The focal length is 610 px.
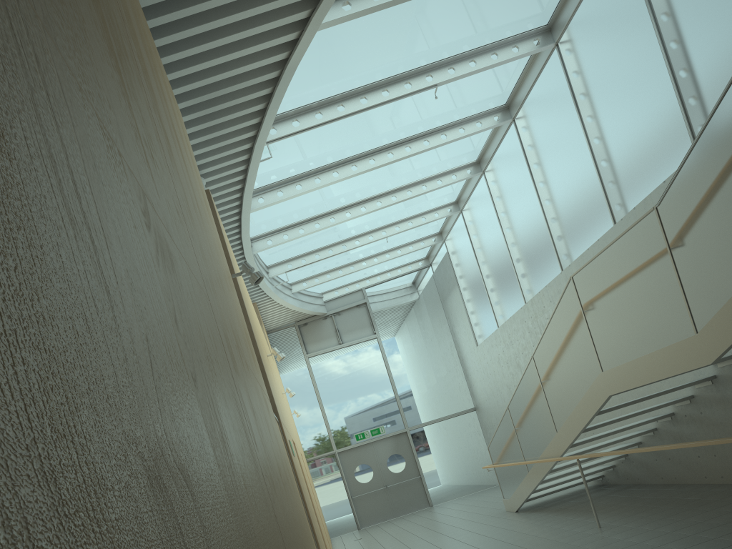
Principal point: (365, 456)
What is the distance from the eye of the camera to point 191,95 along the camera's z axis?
5739 millimetres

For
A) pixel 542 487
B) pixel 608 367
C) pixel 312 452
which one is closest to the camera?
pixel 608 367

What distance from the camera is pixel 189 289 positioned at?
1.43m

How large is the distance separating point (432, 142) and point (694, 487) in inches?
250

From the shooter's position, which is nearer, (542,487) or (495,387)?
(542,487)

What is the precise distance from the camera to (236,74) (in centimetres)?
565

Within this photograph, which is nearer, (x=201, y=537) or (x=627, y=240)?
(x=201, y=537)

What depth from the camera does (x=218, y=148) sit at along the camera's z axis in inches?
269

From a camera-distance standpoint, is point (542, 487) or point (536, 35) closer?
point (536, 35)

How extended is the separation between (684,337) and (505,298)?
766 centimetres

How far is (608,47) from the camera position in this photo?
22.6 ft

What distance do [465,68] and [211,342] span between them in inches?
311

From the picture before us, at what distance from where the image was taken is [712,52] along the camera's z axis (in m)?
5.55

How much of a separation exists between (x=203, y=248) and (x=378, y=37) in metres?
5.90

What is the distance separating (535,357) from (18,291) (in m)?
7.57

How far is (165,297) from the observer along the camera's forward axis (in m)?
1.03

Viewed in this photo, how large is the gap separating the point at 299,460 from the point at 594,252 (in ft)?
16.2

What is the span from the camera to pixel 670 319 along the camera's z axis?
15.6 feet

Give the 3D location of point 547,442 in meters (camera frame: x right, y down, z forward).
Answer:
(2.38, -0.19, 7.96)

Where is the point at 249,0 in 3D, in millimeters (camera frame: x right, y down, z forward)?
(-943, -3702, 4931)

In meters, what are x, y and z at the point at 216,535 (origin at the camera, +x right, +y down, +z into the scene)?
(-0.21, 0.11, 0.84)

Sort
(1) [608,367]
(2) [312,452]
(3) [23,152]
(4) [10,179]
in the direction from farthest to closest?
(2) [312,452]
(1) [608,367]
(3) [23,152]
(4) [10,179]

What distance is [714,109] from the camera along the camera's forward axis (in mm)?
3737
